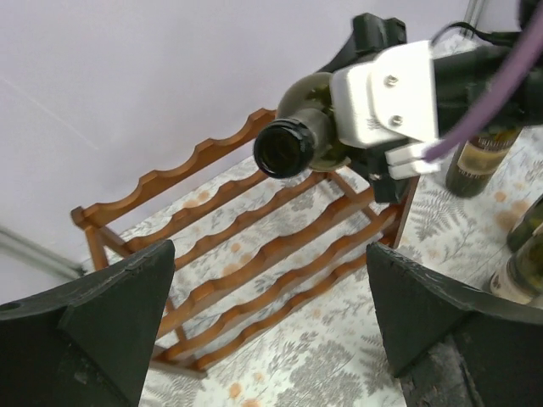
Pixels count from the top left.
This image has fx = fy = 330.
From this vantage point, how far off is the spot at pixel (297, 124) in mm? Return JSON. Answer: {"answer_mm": 155}
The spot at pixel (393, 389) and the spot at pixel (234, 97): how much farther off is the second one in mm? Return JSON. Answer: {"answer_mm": 162}
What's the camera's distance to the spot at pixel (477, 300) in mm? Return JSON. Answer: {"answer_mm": 82}
